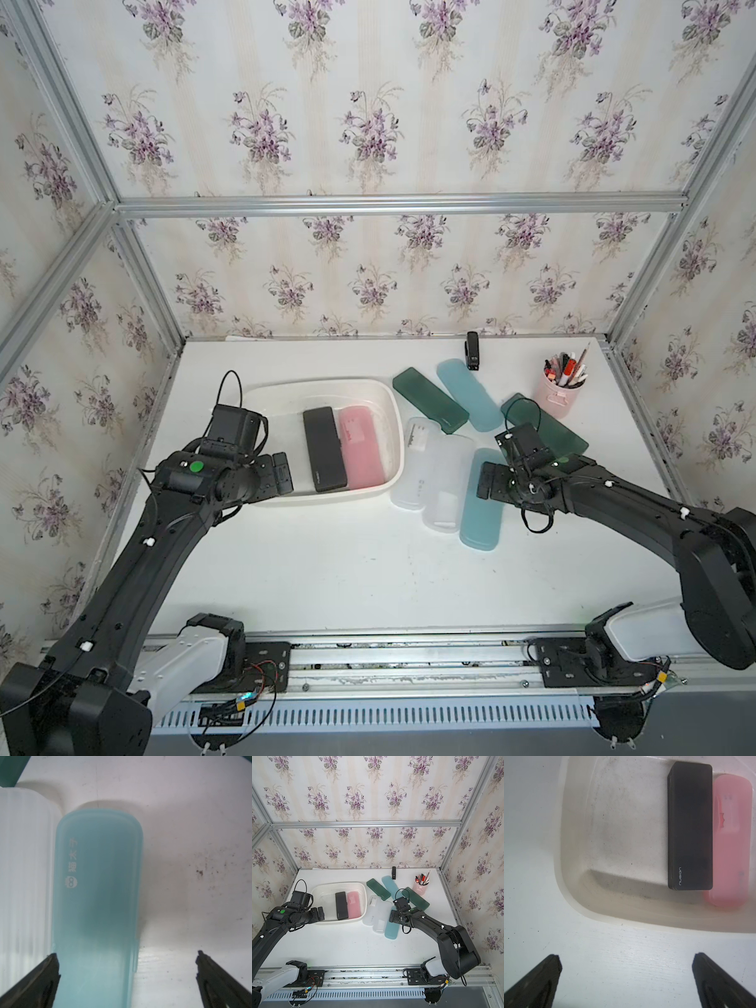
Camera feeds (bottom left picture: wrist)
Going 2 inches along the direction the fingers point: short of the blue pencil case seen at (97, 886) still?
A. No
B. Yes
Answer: A
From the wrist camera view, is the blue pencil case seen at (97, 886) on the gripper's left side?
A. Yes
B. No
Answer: A
